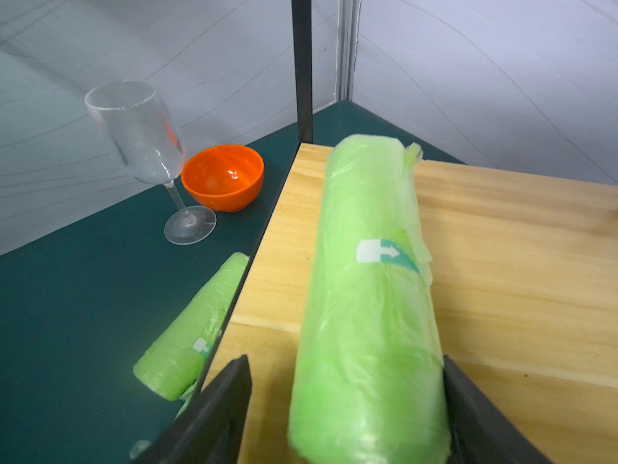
Say whether the lime green roll at <367, 290> is left of the gripper.
no
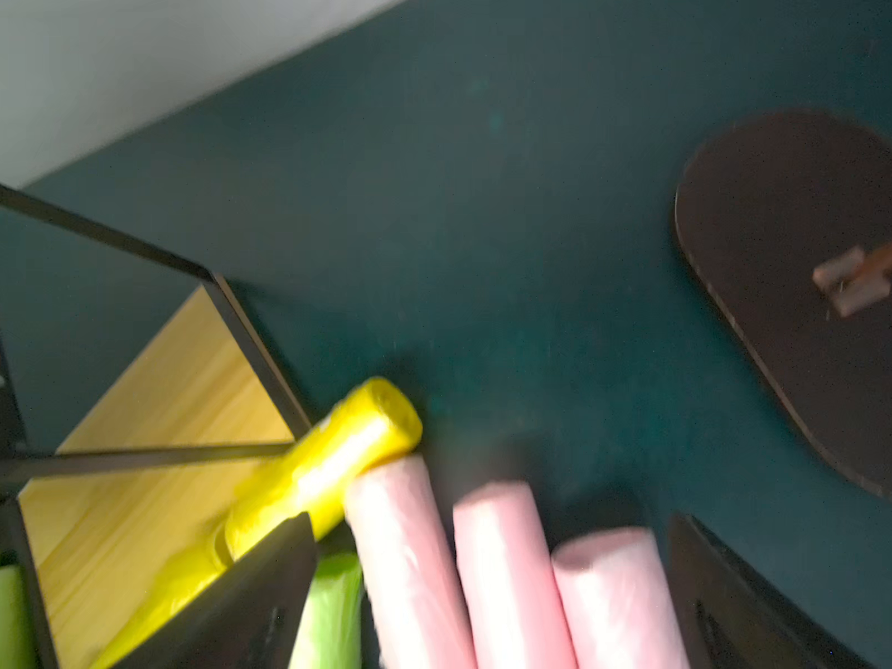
Say whether the pink rolls at <400, 549> is left of the gripper.
yes
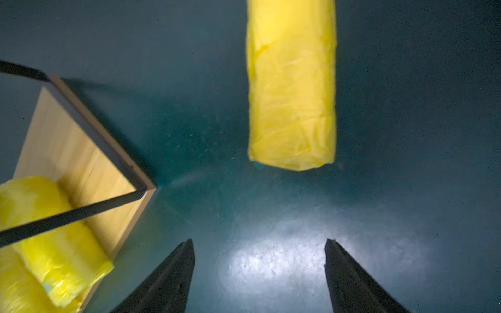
Say whether the loose yellow roll at <291, 89> is left of the gripper.
no
